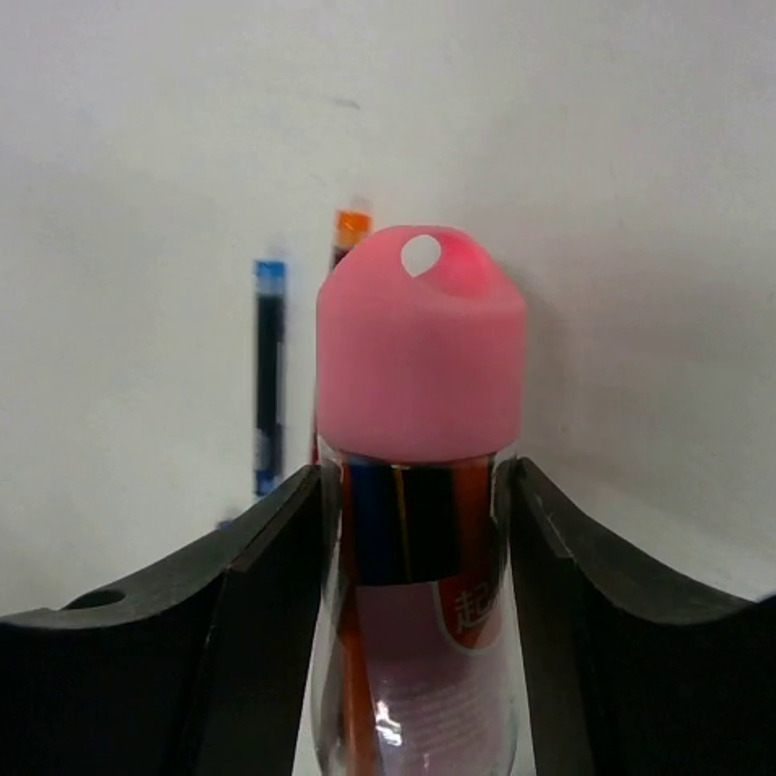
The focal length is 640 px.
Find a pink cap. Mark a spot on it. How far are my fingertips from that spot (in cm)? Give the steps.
Where the fingertips would meet: pixel (419, 474), depth ≈ 14.9 cm
Pink cap: pixel (418, 353), depth ≈ 11.1 cm
Forward = object depth - fingertip depth = 11.1 - 14.9 = -3.8 cm
Right of the fingertips ≈ 0.1 cm
Down from the fingertips ≈ -2.6 cm
Total distance = √(forward² + right² + down²) = √((-3.8)² + 0.1² + (-2.6)²) = 4.6 cm
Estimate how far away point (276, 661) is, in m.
0.098
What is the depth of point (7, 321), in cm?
34.1
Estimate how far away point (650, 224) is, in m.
0.145
